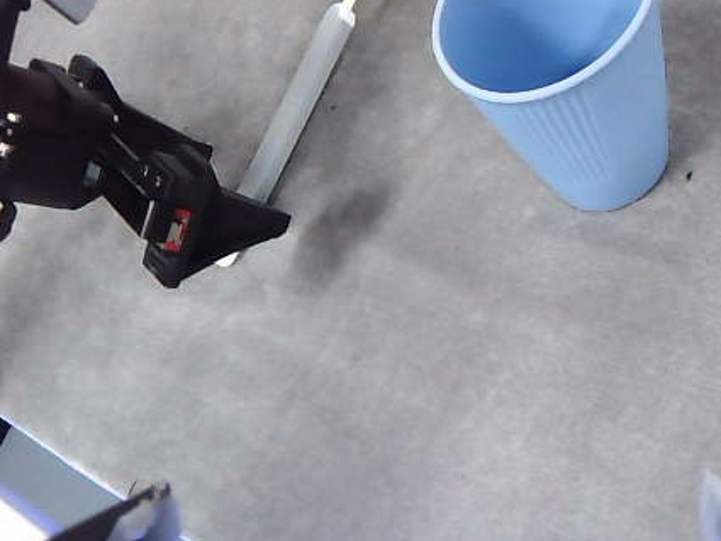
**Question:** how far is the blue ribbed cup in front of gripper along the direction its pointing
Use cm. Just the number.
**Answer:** 24

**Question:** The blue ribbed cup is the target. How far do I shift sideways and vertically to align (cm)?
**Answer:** 4 right, then 8 up

